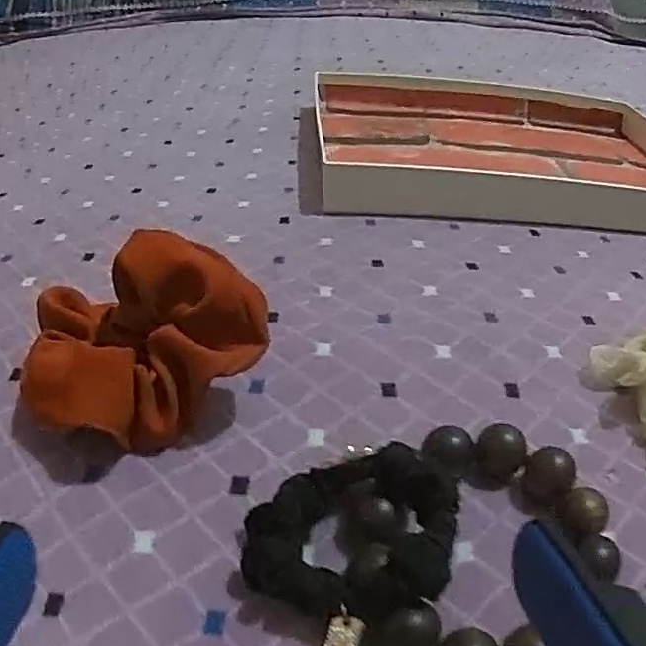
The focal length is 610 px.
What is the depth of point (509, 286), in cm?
30.3
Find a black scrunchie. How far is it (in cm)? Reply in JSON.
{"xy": [415, 571], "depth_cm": 15.5}
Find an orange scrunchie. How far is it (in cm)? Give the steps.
Position in the image: (128, 369)
Edge pixels: (47, 425), (223, 256)
Span in the image = √((223 − 47)² + (425 − 256)²) = 244 px
Actual span ≈ 8.5 cm
Distance from the camera = focal length × actual span ÷ span in the image = 610 × 8.5 ÷ 244 = 21.2 cm
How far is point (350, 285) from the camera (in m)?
0.307
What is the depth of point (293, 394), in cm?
24.4
